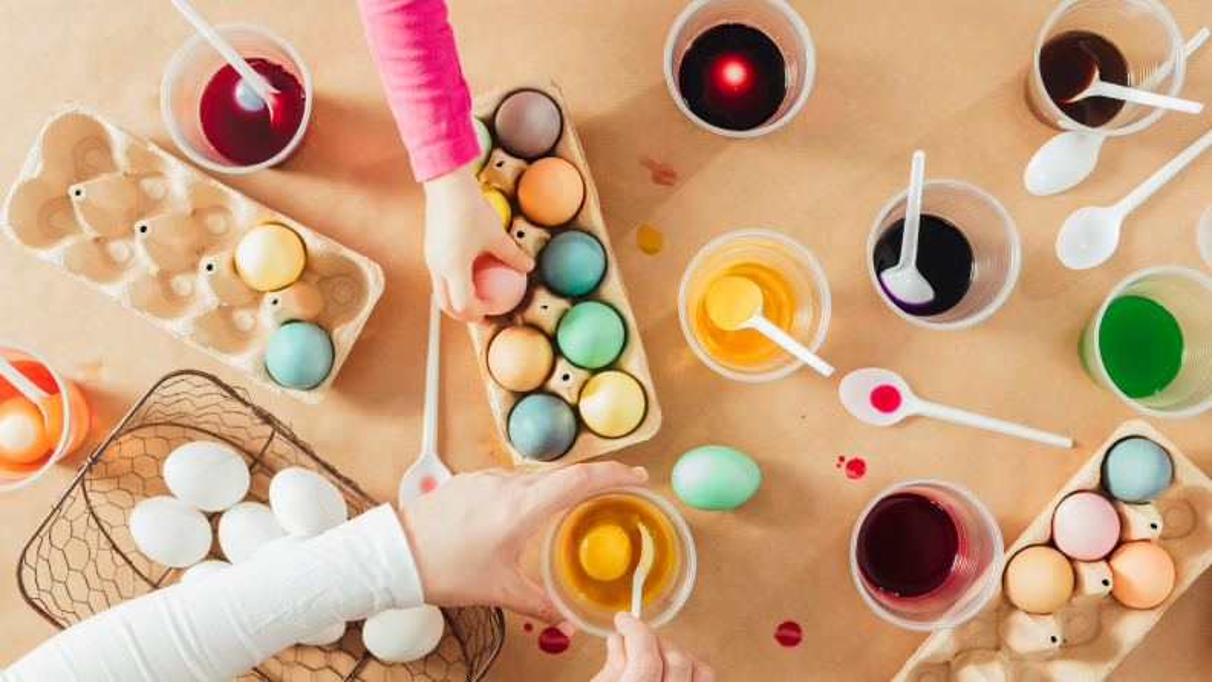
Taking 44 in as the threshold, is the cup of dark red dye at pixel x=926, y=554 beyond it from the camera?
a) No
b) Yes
a) No
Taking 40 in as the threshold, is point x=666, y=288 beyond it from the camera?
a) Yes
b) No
b) No
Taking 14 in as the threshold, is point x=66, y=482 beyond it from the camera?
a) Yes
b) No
a) Yes
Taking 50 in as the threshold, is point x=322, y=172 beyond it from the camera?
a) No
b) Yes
a) No
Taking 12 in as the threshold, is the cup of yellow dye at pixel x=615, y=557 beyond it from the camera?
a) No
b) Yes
b) Yes
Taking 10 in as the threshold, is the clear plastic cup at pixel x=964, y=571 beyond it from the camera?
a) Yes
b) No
a) Yes
